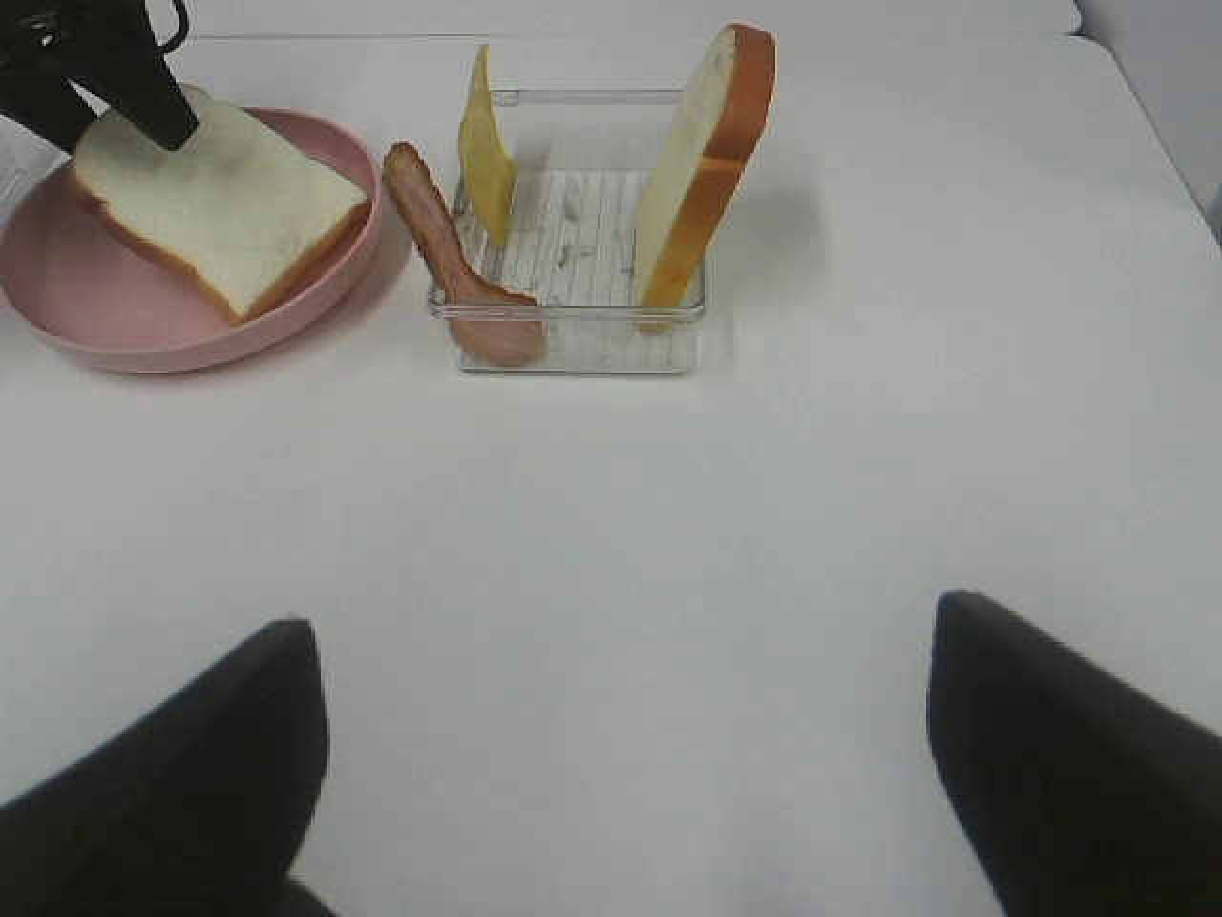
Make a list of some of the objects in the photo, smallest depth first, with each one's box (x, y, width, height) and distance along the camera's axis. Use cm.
1. pink plate: [0, 109, 384, 264]; 52.4 cm
2. yellow cheese slice: [458, 44, 59, 204]; 53.9 cm
3. clear plastic basket: [428, 90, 277, 284]; 58.9 cm

